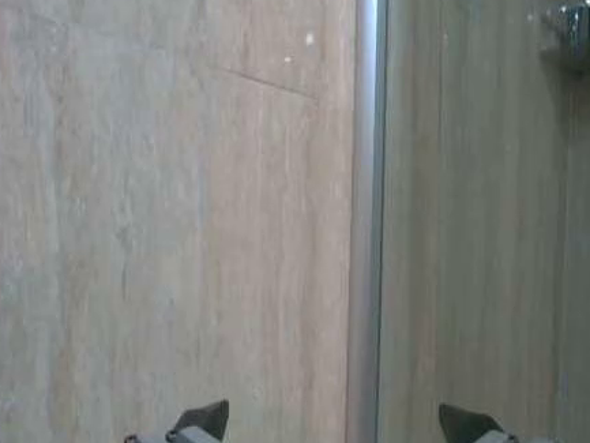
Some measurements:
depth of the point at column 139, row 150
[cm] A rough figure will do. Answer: 49 cm.
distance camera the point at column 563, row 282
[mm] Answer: 454 mm.
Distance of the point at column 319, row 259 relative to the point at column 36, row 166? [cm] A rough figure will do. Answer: 34 cm.
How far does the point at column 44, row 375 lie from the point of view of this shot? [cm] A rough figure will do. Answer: 43 cm.
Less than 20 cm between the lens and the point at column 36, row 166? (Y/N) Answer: N.
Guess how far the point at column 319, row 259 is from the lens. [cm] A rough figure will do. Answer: 61 cm.
